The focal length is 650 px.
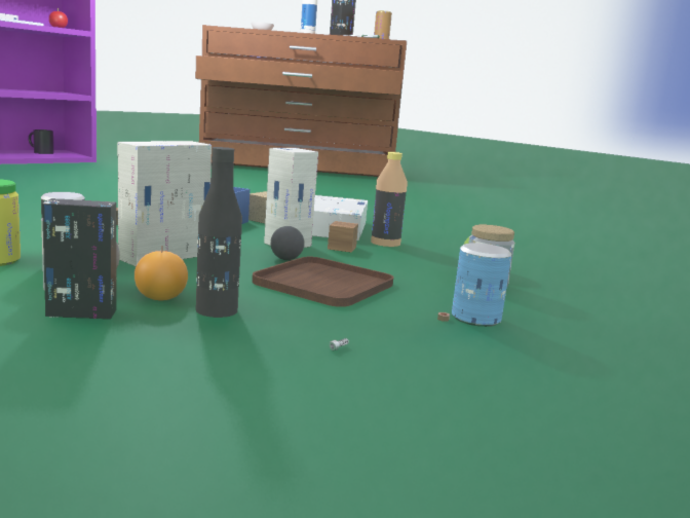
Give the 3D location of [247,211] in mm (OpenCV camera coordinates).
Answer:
(-230, -113, 1536)

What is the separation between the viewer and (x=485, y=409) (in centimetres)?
70.8

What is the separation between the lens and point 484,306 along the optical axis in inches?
37.69

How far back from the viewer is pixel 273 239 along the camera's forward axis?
121.2cm

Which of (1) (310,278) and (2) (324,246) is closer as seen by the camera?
(1) (310,278)

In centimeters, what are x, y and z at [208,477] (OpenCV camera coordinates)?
(-11.3, 18.1, 53.9)

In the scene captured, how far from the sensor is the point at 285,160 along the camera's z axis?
1278mm

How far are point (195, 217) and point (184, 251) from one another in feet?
0.213

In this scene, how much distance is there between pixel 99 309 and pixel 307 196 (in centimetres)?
56.1

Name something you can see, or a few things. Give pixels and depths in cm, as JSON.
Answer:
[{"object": "box", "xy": [160, 196], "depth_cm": 111.2}, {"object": "bottle", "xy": [219, 242], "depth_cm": 87.8}, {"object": "ball", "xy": [286, 243], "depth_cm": 120.1}]

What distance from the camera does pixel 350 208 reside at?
59.63 inches

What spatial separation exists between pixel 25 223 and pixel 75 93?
3.906 ft

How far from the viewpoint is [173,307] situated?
3.039 ft

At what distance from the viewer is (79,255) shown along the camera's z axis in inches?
32.81

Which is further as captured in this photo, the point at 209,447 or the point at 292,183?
the point at 292,183

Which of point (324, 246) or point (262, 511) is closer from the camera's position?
point (262, 511)

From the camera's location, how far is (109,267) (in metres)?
0.843

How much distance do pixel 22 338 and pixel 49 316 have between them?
7.8cm
